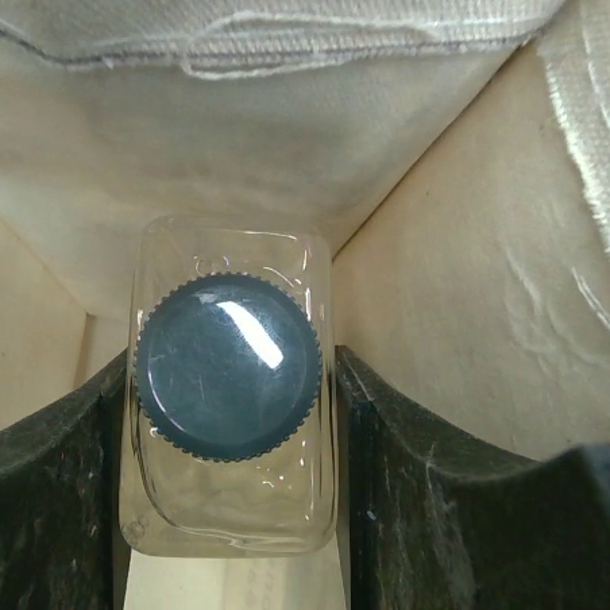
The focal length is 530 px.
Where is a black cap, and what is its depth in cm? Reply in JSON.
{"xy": [227, 347], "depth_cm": 9.4}
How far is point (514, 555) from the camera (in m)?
0.050
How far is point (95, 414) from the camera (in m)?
0.098
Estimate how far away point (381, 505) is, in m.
0.089
